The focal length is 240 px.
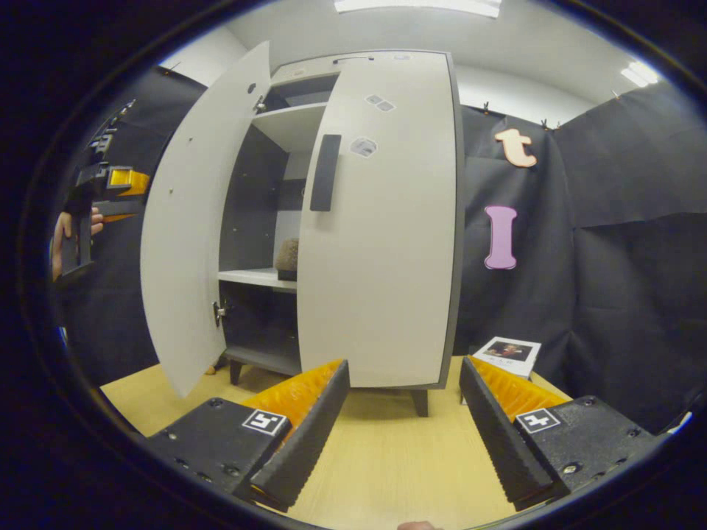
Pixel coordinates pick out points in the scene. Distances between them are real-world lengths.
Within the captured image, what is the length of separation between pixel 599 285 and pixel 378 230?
1030 mm

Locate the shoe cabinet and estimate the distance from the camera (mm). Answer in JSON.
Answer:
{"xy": [369, 221], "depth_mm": 366}

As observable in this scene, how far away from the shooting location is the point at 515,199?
80.0cm

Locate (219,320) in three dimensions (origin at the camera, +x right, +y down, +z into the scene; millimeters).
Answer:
(-307, 134, 455)

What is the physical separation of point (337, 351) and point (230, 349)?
0.281m

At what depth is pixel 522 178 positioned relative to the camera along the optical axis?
30.97 inches

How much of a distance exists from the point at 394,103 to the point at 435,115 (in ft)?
0.283

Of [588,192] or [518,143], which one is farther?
[518,143]

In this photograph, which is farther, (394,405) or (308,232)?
(394,405)

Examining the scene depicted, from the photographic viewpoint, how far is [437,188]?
361 millimetres

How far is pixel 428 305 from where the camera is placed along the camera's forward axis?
370 mm

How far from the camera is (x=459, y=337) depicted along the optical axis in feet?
2.864

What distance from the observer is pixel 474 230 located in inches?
32.96

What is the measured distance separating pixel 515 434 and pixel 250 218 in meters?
0.674

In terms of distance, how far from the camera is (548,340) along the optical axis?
0.769 metres

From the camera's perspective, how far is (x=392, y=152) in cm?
35.9

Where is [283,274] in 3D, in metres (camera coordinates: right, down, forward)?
(-0.130, 0.020, 0.420)

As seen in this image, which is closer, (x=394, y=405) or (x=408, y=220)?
(x=408, y=220)
